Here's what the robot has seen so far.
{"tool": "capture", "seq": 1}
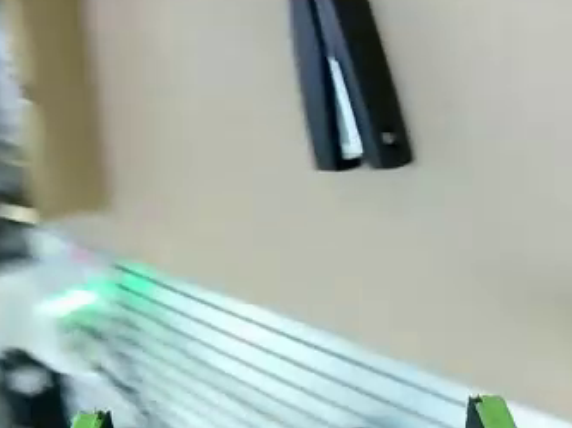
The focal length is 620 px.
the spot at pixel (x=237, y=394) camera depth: 75 cm
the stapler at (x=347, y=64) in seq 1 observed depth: 34 cm
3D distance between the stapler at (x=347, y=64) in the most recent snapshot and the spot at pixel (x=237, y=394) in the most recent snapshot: 52 cm
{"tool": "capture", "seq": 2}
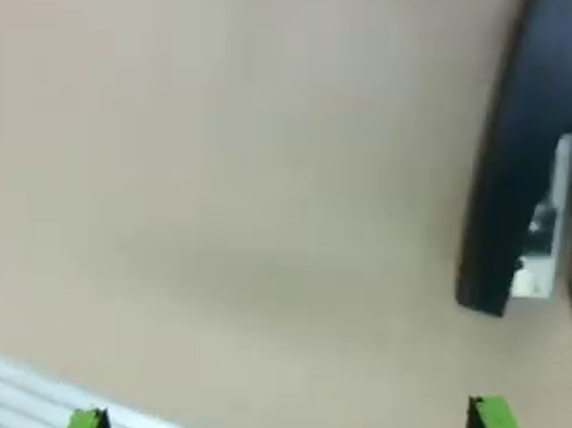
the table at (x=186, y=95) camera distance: 22 cm
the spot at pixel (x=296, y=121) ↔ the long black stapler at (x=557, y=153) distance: 9 cm
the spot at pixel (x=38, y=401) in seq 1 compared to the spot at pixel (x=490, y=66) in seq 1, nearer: the spot at pixel (x=490, y=66) in seq 1
